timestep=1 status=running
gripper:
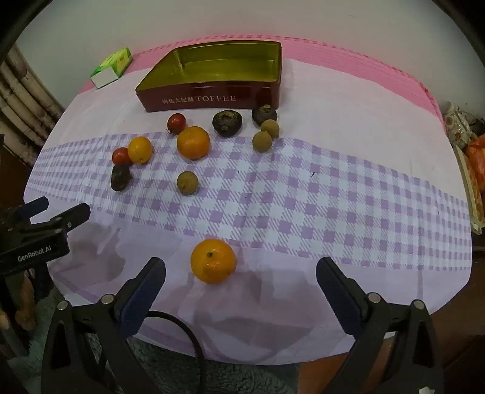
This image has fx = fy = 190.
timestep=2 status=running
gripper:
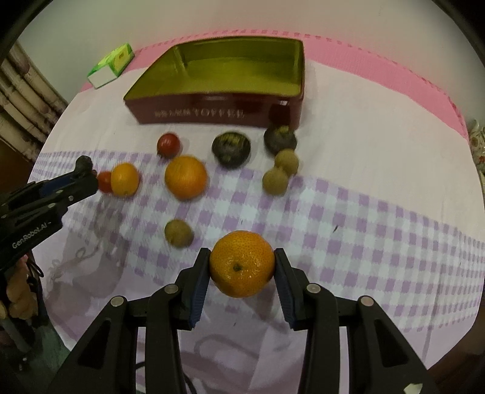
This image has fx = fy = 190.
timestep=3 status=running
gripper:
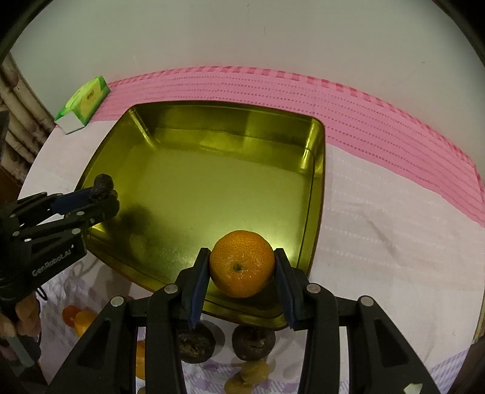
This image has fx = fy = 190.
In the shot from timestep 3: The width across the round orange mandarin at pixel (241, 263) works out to 37 mm.
